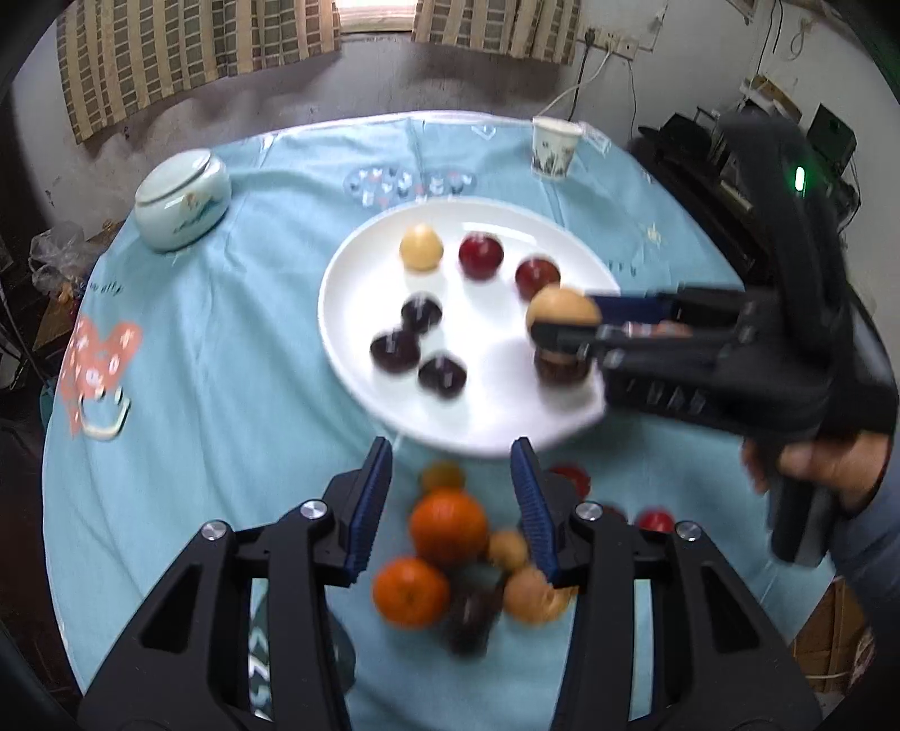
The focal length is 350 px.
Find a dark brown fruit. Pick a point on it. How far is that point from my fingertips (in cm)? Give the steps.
Where the fingertips would meet: pixel (449, 447), depth ~ 13.1 cm
Dark brown fruit: pixel (442, 374), depth ~ 22.5 cm
Ahead = object depth - fingertip depth = 22.5 - 13.1 = 9.4 cm
Right of the fingertips ~ -0.5 cm
Down from the fingertips ~ -2.4 cm
Total distance = sqrt(ahead**2 + right**2 + down**2) = sqrt(9.4**2 + (-0.5)**2 + (-2.4)**2) = 9.7 cm
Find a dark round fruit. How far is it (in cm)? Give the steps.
Location: (395, 351)
Edge pixels: (373, 359), (418, 345)
Span in pixels = sqrt((418 - 373)**2 + (359 - 345)**2) = 47 px
Actual span ~ 3.2 cm
Depth = focal length * actual span / span in pixels = 350 * 3.2 / 47 = 23.8 cm
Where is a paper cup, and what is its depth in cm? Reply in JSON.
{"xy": [554, 143], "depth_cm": 38.3}
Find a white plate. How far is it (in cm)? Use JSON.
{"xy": [501, 404], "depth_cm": 24.6}
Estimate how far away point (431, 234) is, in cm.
28.5
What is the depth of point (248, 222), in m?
0.328
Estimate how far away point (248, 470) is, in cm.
20.0
